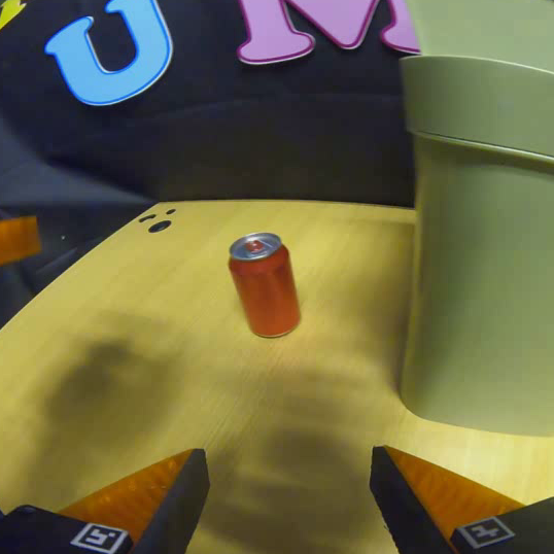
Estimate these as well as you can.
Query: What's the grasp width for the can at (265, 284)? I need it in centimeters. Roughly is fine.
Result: 6
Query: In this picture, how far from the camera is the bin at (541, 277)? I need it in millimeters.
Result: 118
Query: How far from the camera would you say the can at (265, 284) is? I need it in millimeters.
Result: 318
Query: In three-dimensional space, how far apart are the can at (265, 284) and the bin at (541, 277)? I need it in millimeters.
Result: 243
